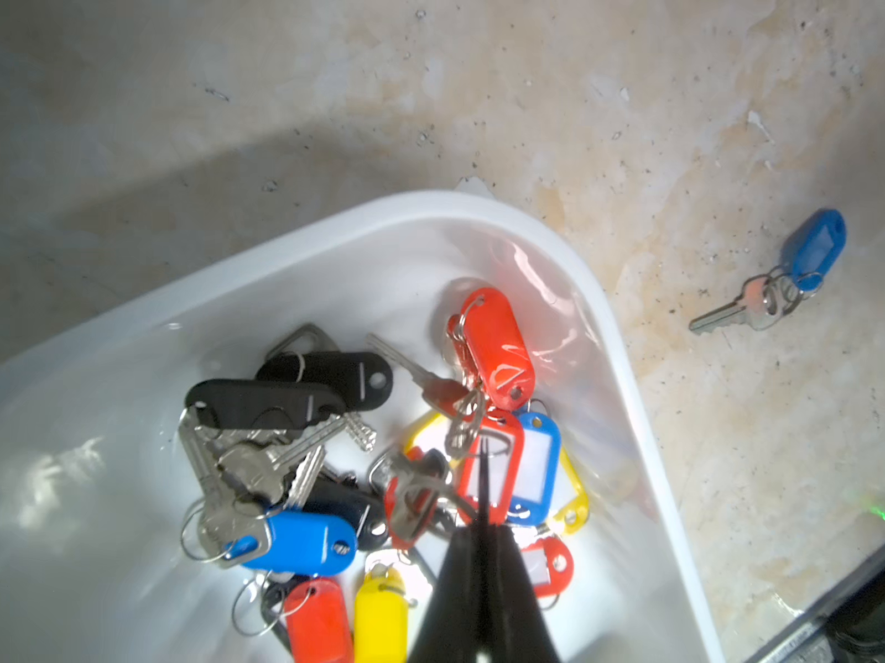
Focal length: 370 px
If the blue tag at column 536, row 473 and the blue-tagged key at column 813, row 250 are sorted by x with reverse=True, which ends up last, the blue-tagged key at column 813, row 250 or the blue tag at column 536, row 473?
The blue tag

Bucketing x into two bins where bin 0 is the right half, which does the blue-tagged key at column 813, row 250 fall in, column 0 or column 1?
Column 0

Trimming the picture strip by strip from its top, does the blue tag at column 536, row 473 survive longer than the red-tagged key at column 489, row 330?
Yes

